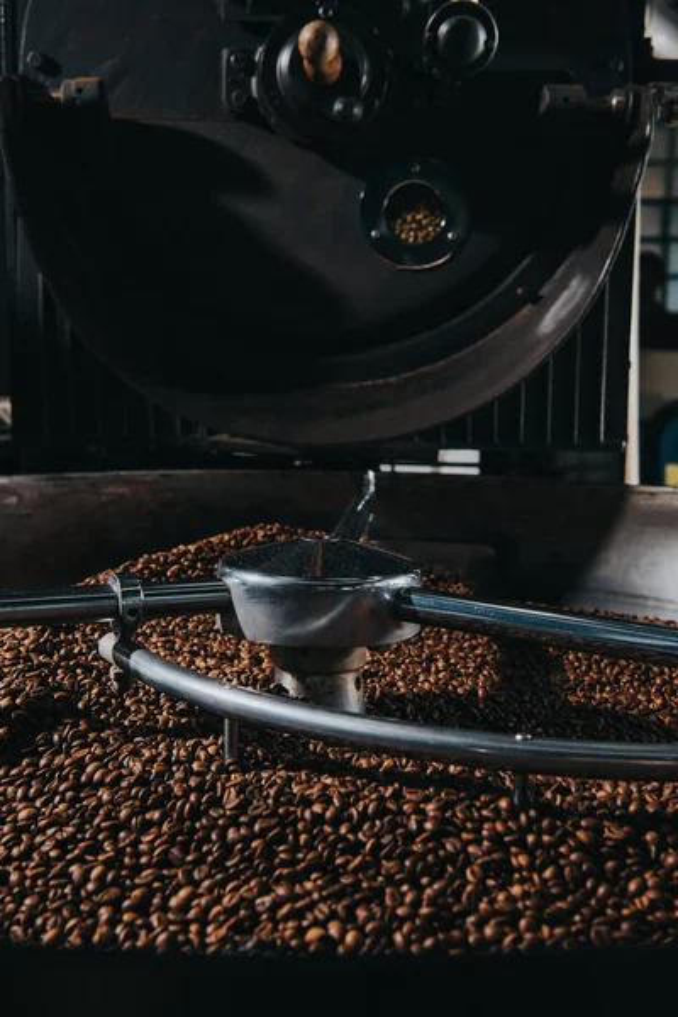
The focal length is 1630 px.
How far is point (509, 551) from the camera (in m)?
1.650
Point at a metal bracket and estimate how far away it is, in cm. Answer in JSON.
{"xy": [126, 616], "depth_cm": 104.9}
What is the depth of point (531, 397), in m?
1.667
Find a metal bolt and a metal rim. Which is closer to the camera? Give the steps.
Metal bolt: pixel (521, 782), depth ≈ 99.9 cm
Metal rim: pixel (443, 195), depth ≈ 147.7 cm
Compare the depths: 99.9 < 147.7
Closer to the camera: metal bolt
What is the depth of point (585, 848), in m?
0.994
